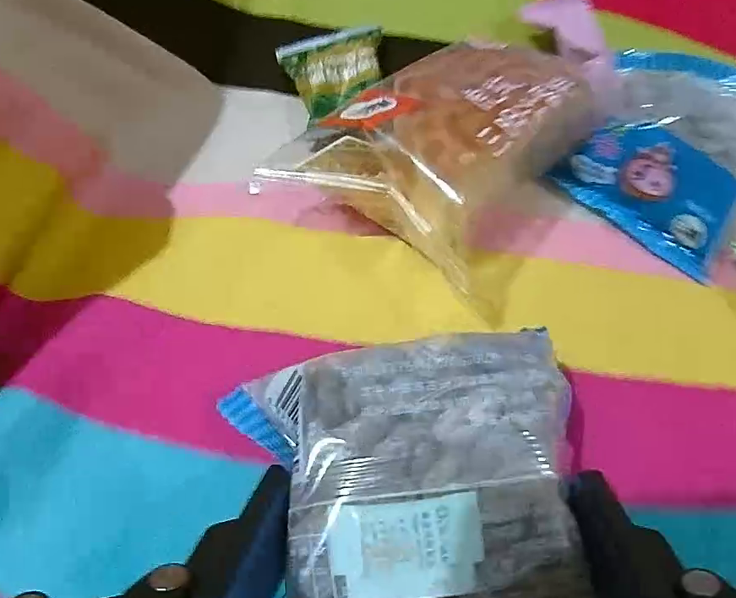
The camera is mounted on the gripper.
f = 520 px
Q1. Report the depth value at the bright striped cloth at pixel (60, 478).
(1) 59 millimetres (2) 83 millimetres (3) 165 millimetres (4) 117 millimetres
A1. 4

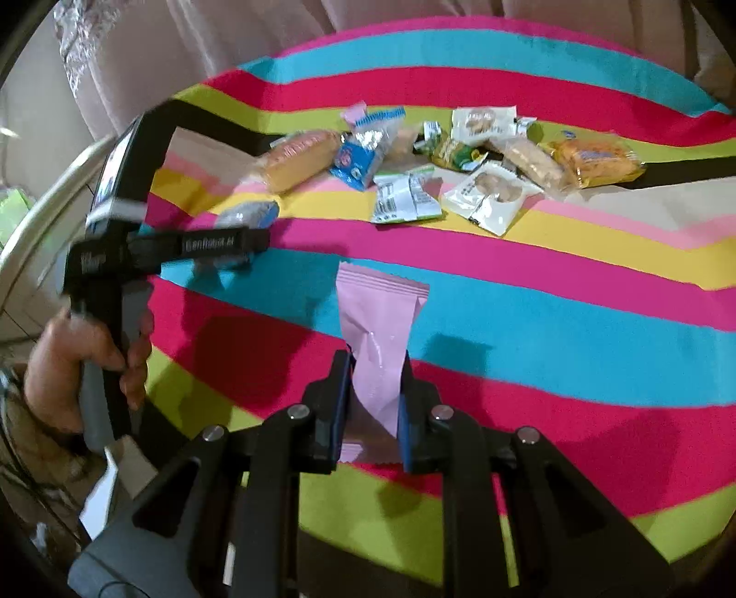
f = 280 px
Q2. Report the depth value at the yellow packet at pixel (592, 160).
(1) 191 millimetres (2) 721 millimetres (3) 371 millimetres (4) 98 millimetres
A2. 1

